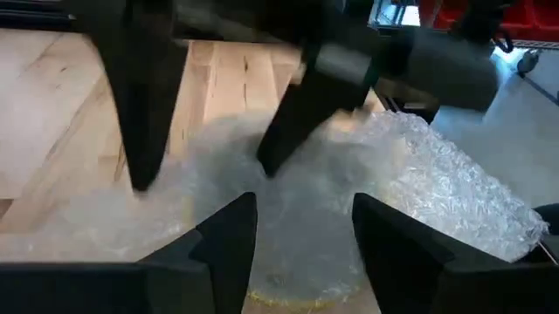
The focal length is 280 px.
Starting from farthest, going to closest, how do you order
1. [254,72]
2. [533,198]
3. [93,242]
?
[533,198]
[254,72]
[93,242]

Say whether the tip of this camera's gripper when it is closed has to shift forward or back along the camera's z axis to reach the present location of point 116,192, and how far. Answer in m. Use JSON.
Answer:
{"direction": "forward", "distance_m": 0.106}

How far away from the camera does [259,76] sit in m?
0.356

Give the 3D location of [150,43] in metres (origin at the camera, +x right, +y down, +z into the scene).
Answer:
(-0.049, -0.044, 0.106)

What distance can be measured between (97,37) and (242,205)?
8.0cm

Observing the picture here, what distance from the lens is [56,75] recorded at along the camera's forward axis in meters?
0.314

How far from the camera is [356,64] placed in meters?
0.100

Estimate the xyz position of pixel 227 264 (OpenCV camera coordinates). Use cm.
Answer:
(-1.3, 2.5, 6.7)

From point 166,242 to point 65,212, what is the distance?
78mm

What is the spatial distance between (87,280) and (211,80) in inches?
12.99

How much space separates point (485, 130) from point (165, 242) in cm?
178.1

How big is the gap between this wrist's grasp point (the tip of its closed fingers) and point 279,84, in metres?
0.264

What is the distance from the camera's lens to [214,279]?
58mm

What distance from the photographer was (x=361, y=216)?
9.6 centimetres

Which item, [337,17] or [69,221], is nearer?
[337,17]

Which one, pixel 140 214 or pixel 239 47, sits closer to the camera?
pixel 140 214

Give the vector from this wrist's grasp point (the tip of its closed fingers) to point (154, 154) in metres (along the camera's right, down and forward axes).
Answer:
(-0.069, -0.022, 0.021)

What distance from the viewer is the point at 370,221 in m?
0.089

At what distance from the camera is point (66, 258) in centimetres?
17.7

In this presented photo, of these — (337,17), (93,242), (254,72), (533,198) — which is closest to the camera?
(337,17)

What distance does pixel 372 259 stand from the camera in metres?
0.089

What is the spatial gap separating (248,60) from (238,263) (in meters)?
0.346

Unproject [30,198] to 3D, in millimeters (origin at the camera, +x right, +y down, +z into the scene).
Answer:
(-183, 27, 203)

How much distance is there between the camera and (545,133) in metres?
1.537

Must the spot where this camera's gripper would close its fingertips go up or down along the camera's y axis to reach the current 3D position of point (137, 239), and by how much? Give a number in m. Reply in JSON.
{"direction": "down", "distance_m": 0.034}

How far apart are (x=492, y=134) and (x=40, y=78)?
1.815 meters

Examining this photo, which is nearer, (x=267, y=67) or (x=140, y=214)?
(x=140, y=214)
